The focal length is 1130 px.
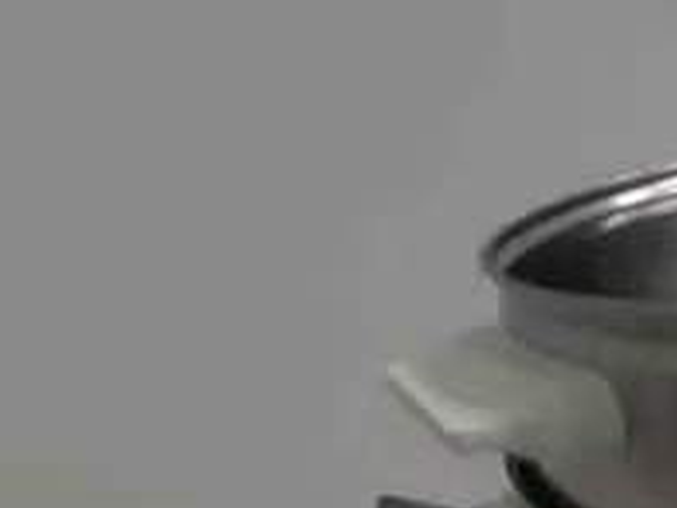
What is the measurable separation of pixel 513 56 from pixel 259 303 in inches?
7.65

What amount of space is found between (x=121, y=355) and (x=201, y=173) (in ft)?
0.371

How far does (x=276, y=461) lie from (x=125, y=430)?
90 millimetres

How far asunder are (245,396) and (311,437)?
4.5 centimetres

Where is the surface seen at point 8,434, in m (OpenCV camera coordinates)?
(-0.190, 0.105, 0.630)

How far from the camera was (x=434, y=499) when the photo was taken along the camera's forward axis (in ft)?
2.254

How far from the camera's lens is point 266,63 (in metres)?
0.626

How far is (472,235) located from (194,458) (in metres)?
0.203

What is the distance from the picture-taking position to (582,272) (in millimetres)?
457

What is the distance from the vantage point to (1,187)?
23.93 inches

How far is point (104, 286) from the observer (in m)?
0.628

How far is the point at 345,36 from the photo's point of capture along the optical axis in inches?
24.90

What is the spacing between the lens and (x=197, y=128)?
62.4 centimetres

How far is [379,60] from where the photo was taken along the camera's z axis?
2.094 ft

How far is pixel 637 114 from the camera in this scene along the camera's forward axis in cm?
67.0

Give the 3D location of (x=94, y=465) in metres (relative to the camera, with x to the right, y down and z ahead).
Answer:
(-0.142, 0.123, 0.643)

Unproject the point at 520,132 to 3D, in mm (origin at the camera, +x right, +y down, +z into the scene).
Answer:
(96, -67, 660)

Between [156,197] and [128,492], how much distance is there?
6.85 inches
